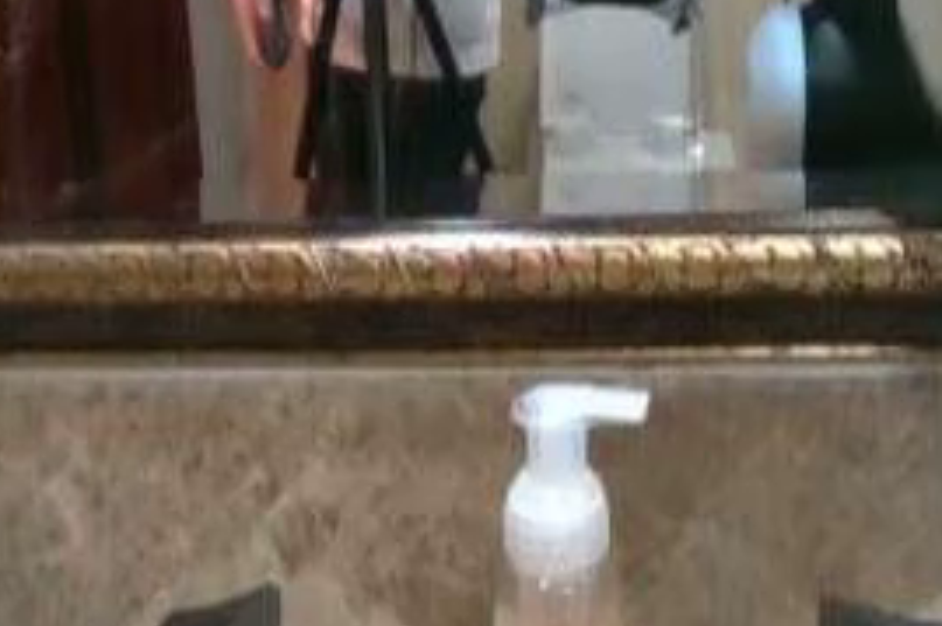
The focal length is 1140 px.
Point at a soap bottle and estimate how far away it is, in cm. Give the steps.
Location: (562, 575)
Endpoints: (501, 561), (613, 570)
Apparent span = √((613 - 501)² + (570 - 561)²) = 112 px
Actual span ≈ 4.4 cm
Depth = focal length × actual span / apparent span = 1140 × 4.4 / 112 = 44.8 cm
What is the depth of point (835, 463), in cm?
53.5
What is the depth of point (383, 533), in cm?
56.0
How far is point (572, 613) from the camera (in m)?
0.44
